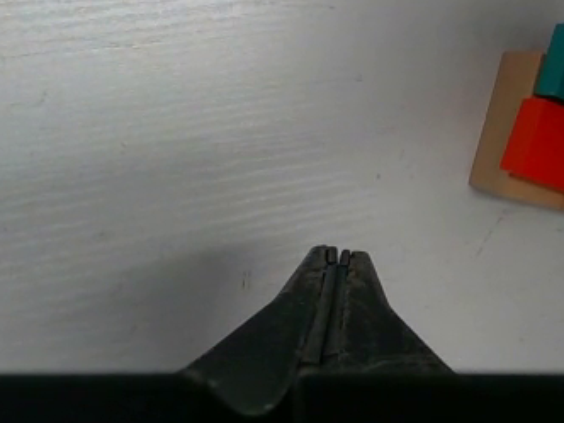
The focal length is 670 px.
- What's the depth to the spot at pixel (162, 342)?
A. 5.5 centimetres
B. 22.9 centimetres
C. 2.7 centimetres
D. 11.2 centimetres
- B
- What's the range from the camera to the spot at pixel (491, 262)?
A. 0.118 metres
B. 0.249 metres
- B
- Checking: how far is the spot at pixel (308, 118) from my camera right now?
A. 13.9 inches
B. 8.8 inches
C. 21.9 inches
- B
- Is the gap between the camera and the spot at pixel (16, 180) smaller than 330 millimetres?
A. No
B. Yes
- B
